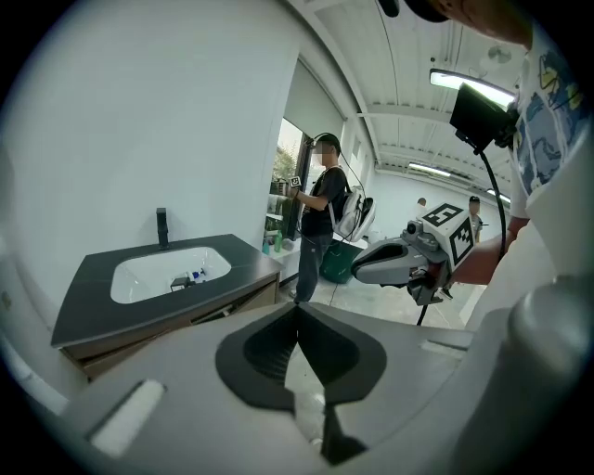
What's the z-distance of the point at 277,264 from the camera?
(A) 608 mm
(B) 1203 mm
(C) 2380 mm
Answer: A
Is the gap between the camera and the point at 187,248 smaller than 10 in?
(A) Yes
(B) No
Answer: B
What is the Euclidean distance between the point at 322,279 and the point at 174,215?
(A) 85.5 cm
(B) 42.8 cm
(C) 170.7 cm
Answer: C
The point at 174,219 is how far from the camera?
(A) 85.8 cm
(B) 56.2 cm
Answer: B
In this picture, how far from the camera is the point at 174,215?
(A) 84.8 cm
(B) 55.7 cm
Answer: B
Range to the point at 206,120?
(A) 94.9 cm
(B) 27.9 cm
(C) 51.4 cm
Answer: C
